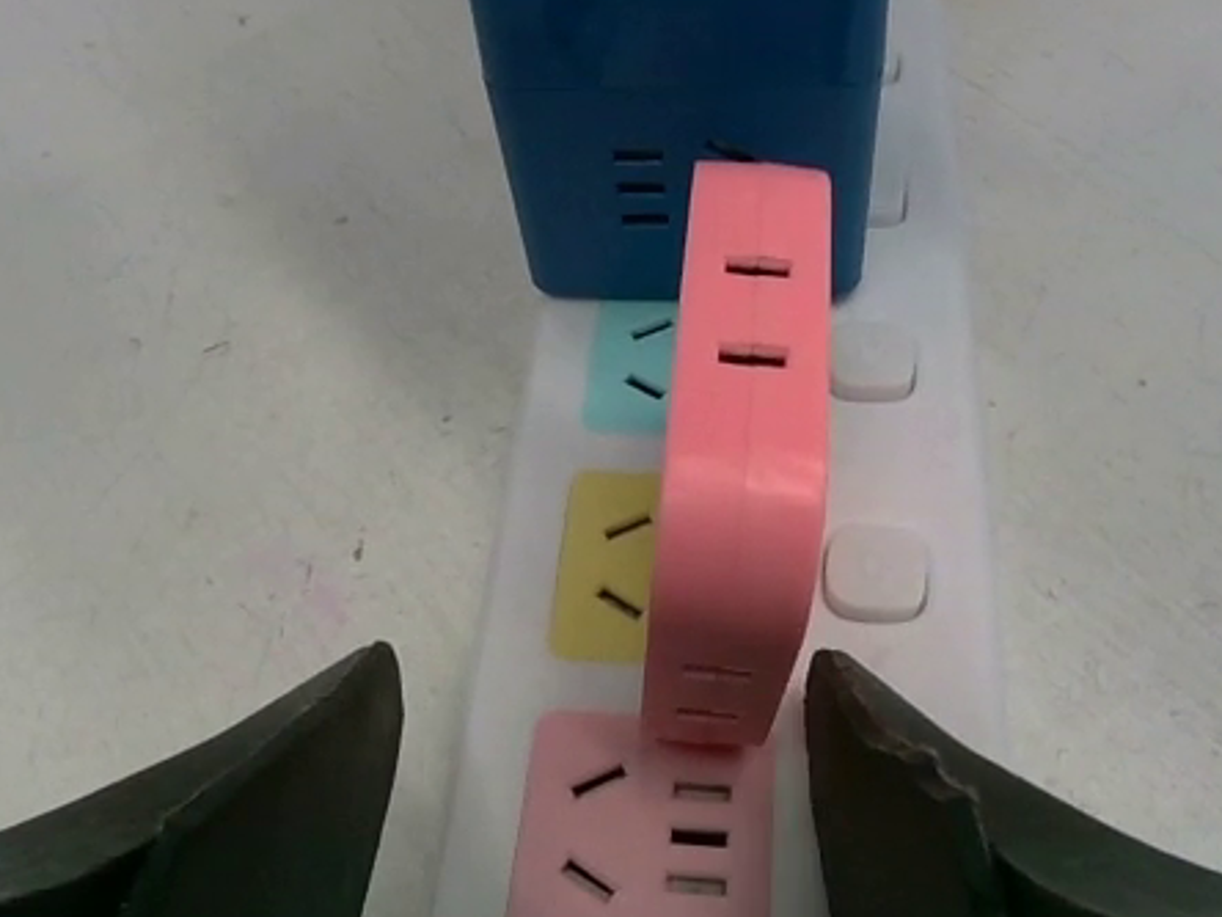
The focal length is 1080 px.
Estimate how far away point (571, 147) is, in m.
0.17
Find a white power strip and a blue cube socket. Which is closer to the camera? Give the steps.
White power strip: at (909, 483), depth ≈ 17.1 cm
Blue cube socket: at (672, 23), depth ≈ 14.8 cm
Comparison: 14.8 < 17.1
Closer: blue cube socket
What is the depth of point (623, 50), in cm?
15.2
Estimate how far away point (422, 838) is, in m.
0.17
